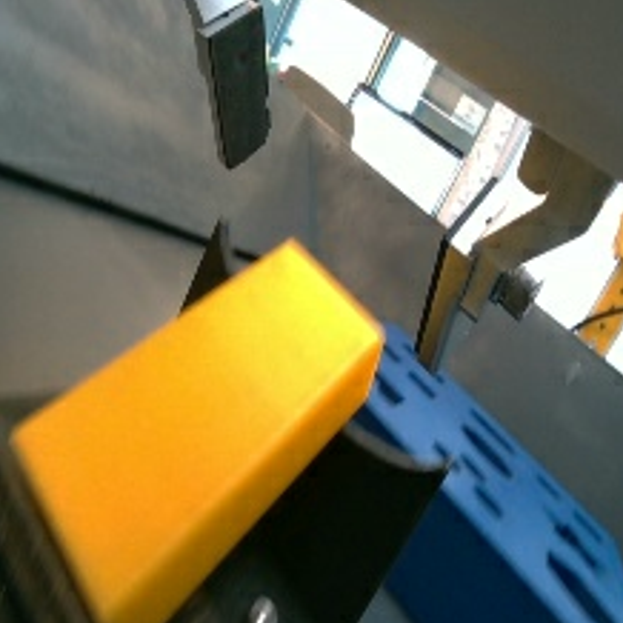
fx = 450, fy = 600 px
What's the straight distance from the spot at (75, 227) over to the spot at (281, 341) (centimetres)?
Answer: 21.6 cm.
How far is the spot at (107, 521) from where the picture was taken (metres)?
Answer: 0.102 m.
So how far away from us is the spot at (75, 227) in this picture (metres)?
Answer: 0.292 m.
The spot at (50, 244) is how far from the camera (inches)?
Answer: 10.0 in.
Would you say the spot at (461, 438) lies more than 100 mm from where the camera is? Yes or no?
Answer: Yes.
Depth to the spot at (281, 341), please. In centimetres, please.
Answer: 14.1 cm.
